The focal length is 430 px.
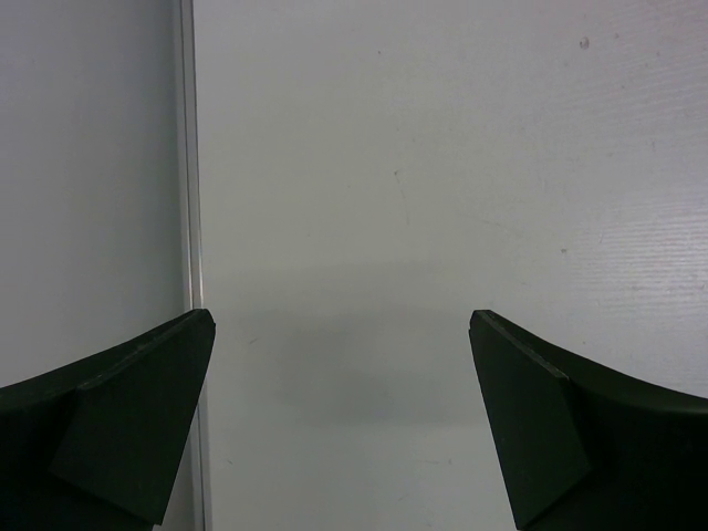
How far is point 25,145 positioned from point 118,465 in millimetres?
361

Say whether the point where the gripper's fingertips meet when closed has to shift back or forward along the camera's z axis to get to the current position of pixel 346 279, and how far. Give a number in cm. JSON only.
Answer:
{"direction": "forward", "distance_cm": 16.9}

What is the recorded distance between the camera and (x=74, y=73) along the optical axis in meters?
0.386

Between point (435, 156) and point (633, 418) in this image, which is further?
point (435, 156)

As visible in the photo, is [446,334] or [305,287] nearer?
[446,334]

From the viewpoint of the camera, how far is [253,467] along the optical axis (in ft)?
1.138

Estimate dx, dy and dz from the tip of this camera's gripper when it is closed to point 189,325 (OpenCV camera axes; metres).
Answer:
(-0.045, 0.000, -0.019)

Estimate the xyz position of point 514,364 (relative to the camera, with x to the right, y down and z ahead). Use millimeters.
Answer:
(40, 24, 109)

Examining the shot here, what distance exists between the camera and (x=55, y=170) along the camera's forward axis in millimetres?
365

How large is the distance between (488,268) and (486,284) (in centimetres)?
1.1

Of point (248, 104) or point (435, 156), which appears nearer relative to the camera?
point (435, 156)

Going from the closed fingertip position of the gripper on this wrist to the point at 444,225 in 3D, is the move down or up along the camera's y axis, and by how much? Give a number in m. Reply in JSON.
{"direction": "up", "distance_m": 0.048}

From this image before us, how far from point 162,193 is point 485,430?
0.392 m

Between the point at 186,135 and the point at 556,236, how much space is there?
0.322 meters

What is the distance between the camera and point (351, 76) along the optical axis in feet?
1.052

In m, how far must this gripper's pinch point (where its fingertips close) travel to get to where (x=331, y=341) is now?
0.177

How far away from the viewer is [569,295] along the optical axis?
0.265 metres

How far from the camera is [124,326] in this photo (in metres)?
0.420

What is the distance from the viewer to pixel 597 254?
260 millimetres

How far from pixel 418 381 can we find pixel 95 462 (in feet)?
0.779

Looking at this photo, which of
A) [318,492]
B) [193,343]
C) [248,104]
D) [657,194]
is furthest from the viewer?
[248,104]

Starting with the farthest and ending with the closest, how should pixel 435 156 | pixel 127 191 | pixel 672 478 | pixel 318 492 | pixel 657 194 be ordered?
pixel 127 191
pixel 318 492
pixel 435 156
pixel 657 194
pixel 672 478

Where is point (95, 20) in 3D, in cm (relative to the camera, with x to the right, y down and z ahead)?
(-25.0, -24.0, 40.8)

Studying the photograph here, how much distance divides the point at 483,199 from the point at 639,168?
0.090 metres

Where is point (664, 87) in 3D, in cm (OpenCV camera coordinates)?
(17.9, -10.7, 24.9)

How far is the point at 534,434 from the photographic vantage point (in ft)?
0.317

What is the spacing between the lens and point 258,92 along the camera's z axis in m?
0.350
